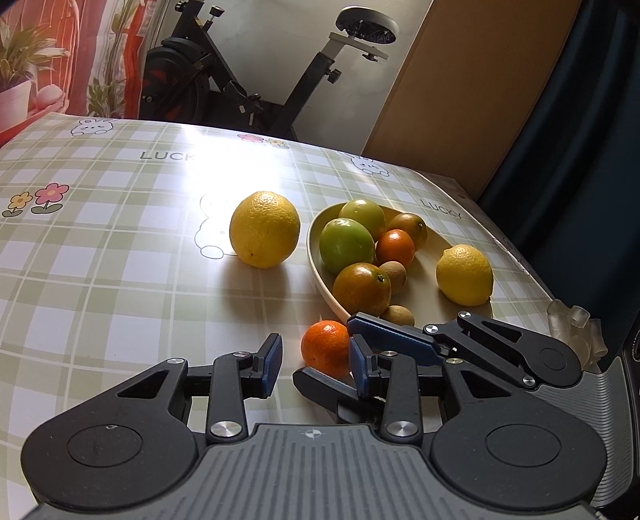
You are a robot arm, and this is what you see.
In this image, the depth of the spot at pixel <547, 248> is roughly 450 millimeters.
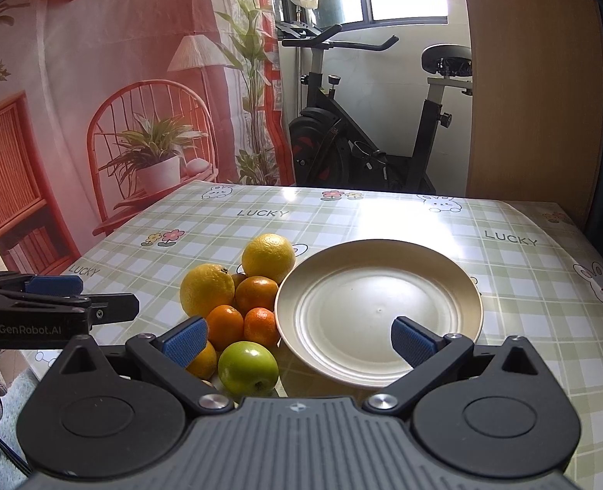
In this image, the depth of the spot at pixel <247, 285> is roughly 269 millimeters.
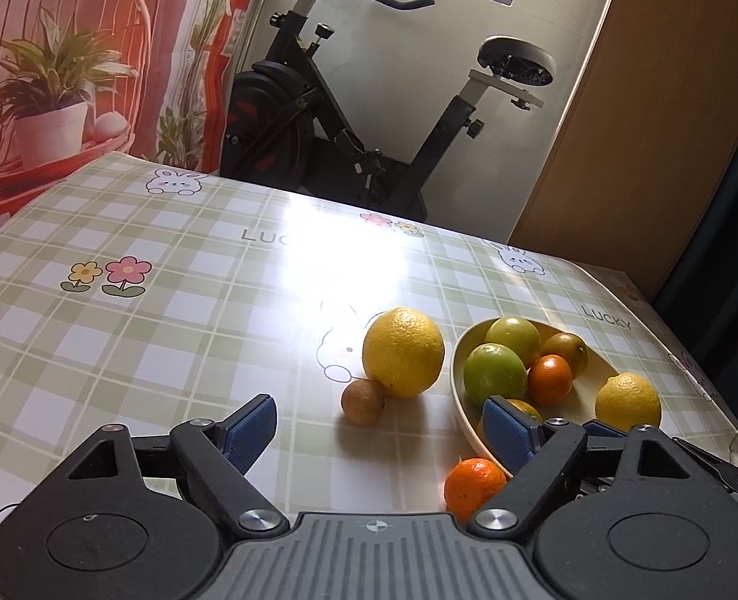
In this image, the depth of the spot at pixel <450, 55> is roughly 1082 millimeters.
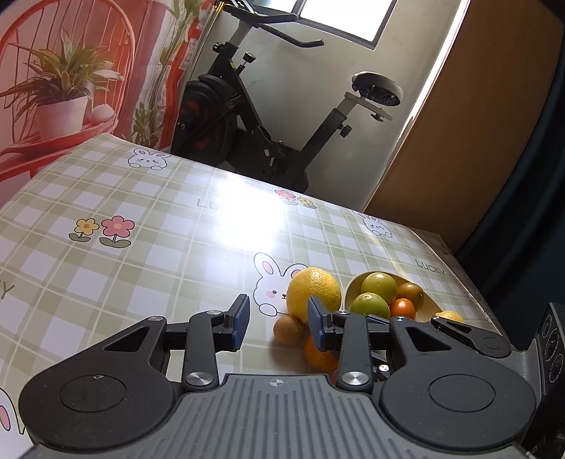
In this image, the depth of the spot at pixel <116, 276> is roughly 214 millimeters.
